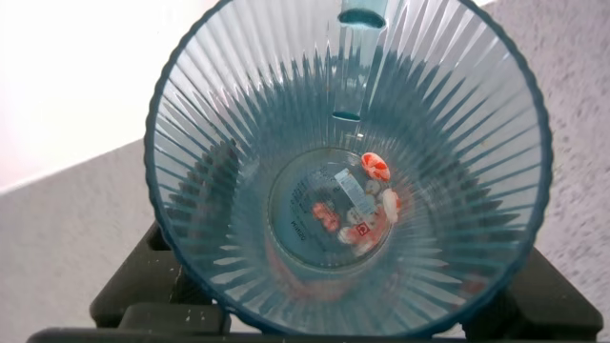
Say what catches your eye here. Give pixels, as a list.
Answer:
- cup (238,143)

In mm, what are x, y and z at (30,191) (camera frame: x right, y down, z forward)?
(-529, 43, 598)

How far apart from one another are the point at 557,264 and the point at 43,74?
576mm

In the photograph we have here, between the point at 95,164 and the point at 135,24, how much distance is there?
1.030ft

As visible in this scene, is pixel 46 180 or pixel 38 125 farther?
pixel 46 180

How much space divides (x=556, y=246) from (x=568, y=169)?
6.6 centimetres

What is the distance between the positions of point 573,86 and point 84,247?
2.112 ft

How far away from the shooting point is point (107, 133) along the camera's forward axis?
0.50 meters

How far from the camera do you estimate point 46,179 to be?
23.22 inches

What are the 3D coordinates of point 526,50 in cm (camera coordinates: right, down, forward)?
(22.4, -11.9, 30.0)

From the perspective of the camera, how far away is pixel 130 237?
0.44 m

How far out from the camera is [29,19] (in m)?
0.32

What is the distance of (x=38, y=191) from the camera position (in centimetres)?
58.7

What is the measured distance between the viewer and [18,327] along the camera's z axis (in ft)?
1.54

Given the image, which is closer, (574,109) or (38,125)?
(574,109)

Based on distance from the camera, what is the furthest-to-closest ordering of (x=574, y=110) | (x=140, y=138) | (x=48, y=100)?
(x=140, y=138) > (x=48, y=100) > (x=574, y=110)

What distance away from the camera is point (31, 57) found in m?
0.36

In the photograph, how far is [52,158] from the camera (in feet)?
1.79
